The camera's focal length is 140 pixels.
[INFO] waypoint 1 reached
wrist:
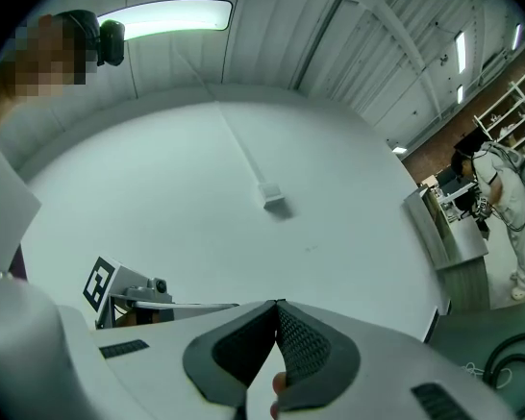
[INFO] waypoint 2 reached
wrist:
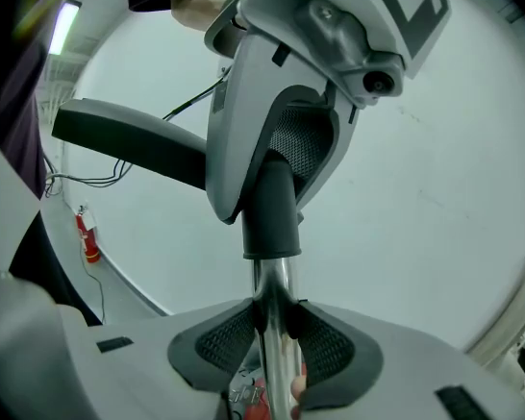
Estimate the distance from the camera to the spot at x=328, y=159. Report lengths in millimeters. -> About 119 mm.
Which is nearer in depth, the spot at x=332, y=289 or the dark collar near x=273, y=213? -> The dark collar near x=273, y=213.
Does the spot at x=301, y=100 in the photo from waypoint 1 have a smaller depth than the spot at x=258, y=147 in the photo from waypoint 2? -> No.
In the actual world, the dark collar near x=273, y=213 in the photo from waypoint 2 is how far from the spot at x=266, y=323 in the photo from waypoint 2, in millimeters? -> About 72 mm.
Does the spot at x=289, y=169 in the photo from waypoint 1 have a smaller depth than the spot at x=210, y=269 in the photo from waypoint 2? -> No.
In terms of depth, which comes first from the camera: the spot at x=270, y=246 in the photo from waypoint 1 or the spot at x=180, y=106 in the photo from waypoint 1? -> The spot at x=270, y=246 in the photo from waypoint 1.
